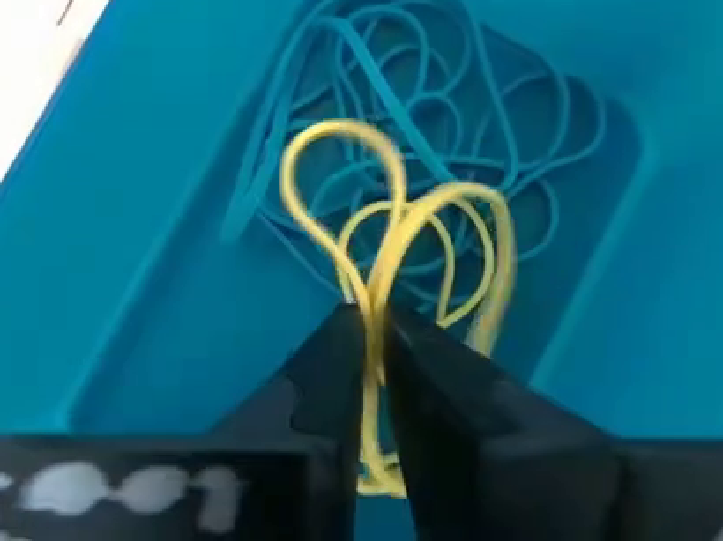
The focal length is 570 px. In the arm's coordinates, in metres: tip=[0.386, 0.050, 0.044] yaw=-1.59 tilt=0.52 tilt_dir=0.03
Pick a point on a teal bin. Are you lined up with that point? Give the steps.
Teal bin: pixel (111, 321)
Going straight down, the gripper lands at: (367, 329)
Gap right in the picture ≈ -0.071 m
Gap up in the picture ≈ 0.003 m
Picture right, in the arm's axes = (cos(yaw), sin(yaw)) = (cos(-1.59), sin(-1.59)) = (-0.019, -1.000)
Picture up, in the arm's axes = (-sin(yaw), cos(yaw)) = (1.000, -0.019)
Move = gap right * picture right + gap up * picture up = -0.071 * (-0.019, -1.000) + 0.003 * (1.000, -0.019) = (0.004, 0.071) m
Goal = tip + move = (0.386, 0.050) + (0.004, 0.071) = (0.390, 0.121) m
Length of the move = sqrt(0.004^2 + 0.071^2) = 0.071 m
Lined up (within 0.02 m)? 0.071 >= 0.02, so no
